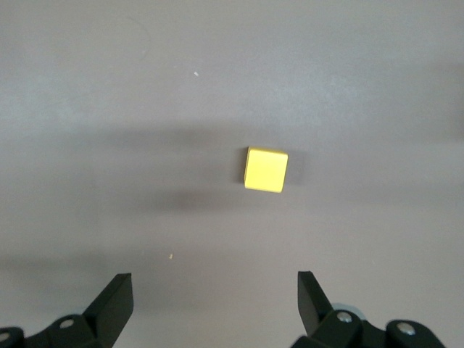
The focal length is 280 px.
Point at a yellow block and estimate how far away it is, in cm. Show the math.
Position in the image: (266, 164)
Edges: (263, 190), (268, 149)
Apparent span = √((268 - 263)² + (190 - 149)²) = 41 px
Actual span ≈ 5.3 cm
Depth = focal length · actual span / apparent span = 280 · 5.3 / 41 = 36.2 cm
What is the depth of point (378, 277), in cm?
43.7
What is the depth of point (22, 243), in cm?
44.6
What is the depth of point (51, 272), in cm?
45.5
